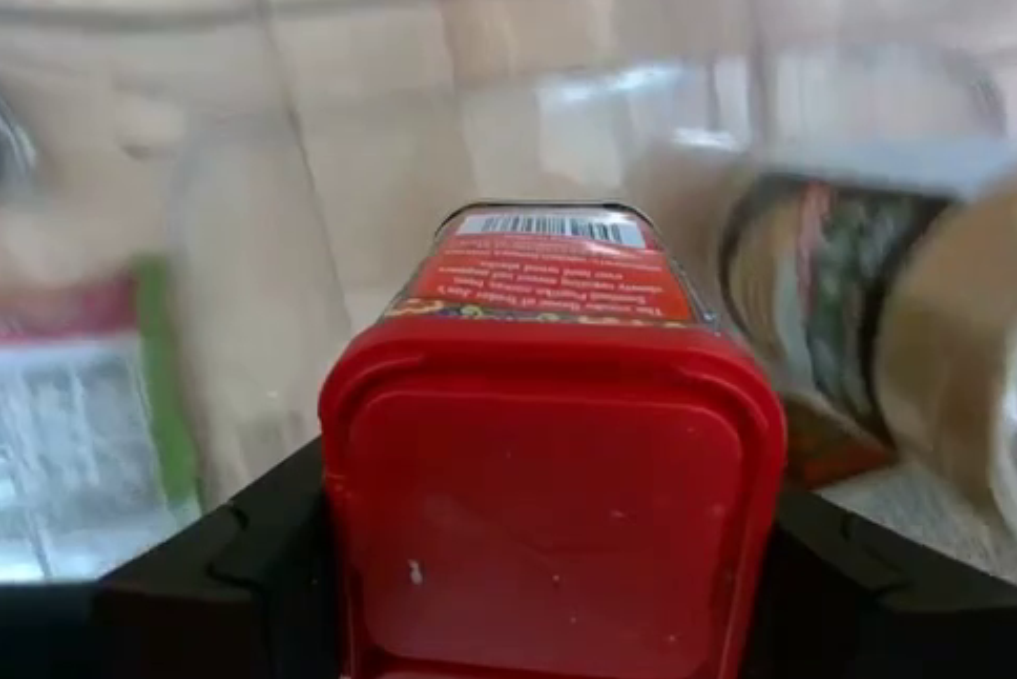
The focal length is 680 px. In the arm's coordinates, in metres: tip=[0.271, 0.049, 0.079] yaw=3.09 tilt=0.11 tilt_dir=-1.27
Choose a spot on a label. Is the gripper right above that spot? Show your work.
Label: pixel (873, 289)
Spot straight below the gripper: (519, 451)
Gap right in the image ≈ 0.056 m
Gap up in the image ≈ 0.026 m
Image right, in the arm's axes = (cos(yaw), sin(yaw)) = (cos(3.09), sin(3.09)) = (-0.999, 0.052)
Image up, in the arm's axes = (-sin(yaw), cos(yaw)) = (-0.052, -0.999)
Move = gap right · image right + gap up · image up = 0.056 · (-0.999, 0.052) + 0.026 · (-0.052, -0.999) = (-0.057, -0.023) m
Target = tip + move = (0.271, 0.049) + (-0.057, -0.023) = (0.214, 0.026) m
Distance to move = √((-0.057)² + (-0.023)²) = 0.061 m
Lined up (within 0.02 m)? 0.061 ≥ 0.02, so no
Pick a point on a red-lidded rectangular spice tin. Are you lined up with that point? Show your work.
Red-lidded rectangular spice tin: pixel (555, 408)
Spot straight below the gripper: (519, 451)
Gap right in the image ≈ 0.001 m
Gap up in the image ≈ 0.022 m
Image right, in the arm's axes = (cos(yaw), sin(yaw)) = (cos(3.09), sin(3.09)) = (-0.999, 0.052)
Image up, in the arm's axes = (-sin(yaw), cos(yaw)) = (-0.052, -0.999)
Move = gap right · image right + gap up · image up = 0.001 · (-0.999, 0.052) + 0.022 · (-0.052, -0.999) = (-0.002, -0.022) m
Target = tip + move = (0.271, 0.049) + (-0.002, -0.022) = (0.269, 0.027) m
Distance to move = √((-0.002)² + (-0.022)²) = 0.022 m
Lined up (within 0.02 m)? 0.022 ≥ 0.02, so no
